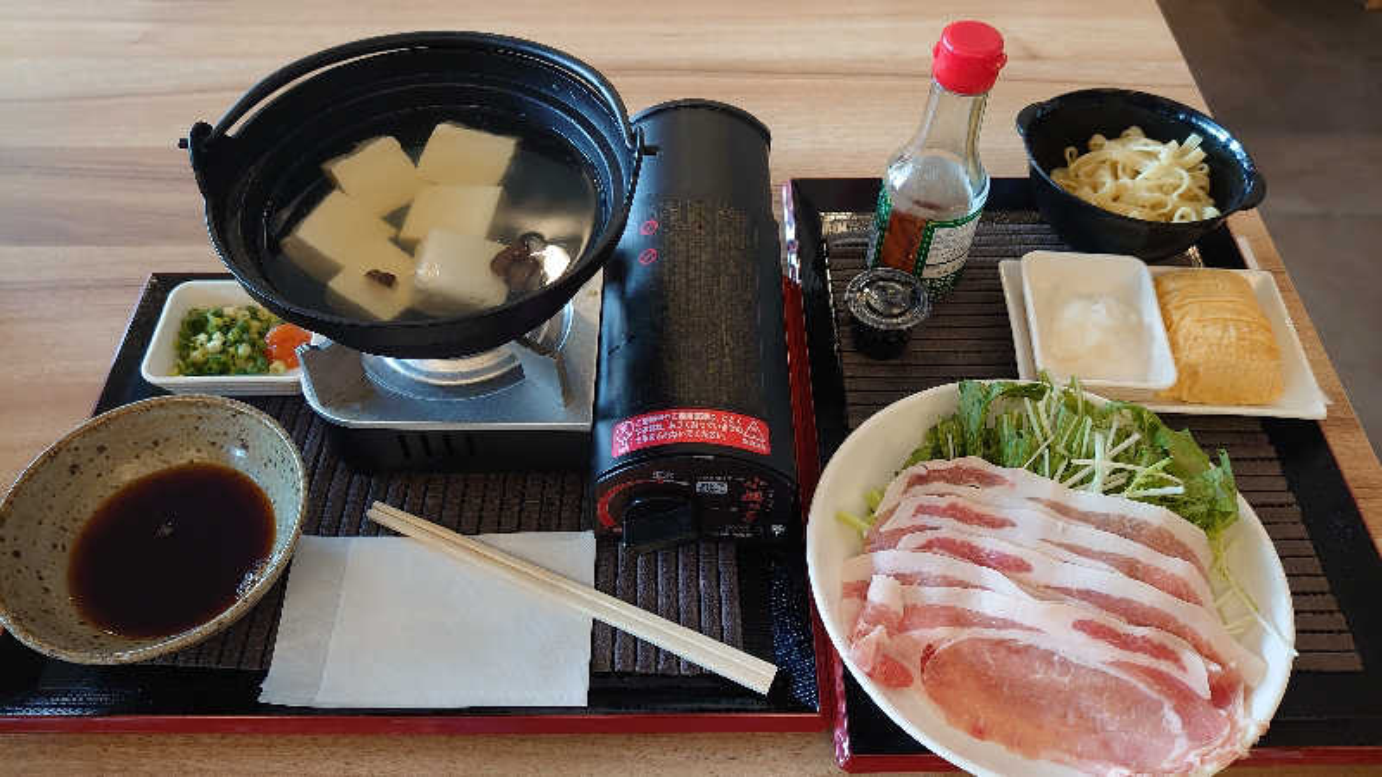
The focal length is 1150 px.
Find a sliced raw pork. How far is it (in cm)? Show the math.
Position in the image: (1056, 586)
Edges: (845, 562), (1260, 658)
Size in the image = sqrt((1260 - 845)^2 + (658 - 562)^2) = 426 px
Physical size ≈ 18.9 cm
Distance = focal length * physical size / size in the image = 1150 * 18.9 / 426 = 51.0 cm
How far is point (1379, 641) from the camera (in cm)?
53.3
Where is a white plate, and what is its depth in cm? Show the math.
Position in the image: (1275, 311)
Edges: (1009, 315), (1313, 377)
Size in the image = sqrt((1313 - 1009)^2 + (377 - 315)^2) = 310 px
Physical size ≈ 16.8 cm
Distance = focal length * physical size / size in the image = 1150 * 16.8 / 310 = 62.3 cm
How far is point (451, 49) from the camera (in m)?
0.549
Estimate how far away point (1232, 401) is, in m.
0.603
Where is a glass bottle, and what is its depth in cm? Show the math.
Position in the image: (940, 166)
Edges: (912, 273), (975, 21)
Size in the image = sqrt((975 - 912)^2 + (273 - 21)^2) = 260 px
Physical size ≈ 14.1 cm
Distance = focal length * physical size / size in the image = 1150 * 14.1 / 260 = 62.4 cm
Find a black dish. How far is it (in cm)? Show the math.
Position in the image: (406, 109)
Edges: (199, 185), (634, 137)
Size in the image = sqrt((634 - 199)^2 + (185 - 137)^2) = 438 px
Physical size ≈ 20.4 cm
Distance = focal length * physical size / size in the image = 1150 * 20.4 / 438 = 53.6 cm
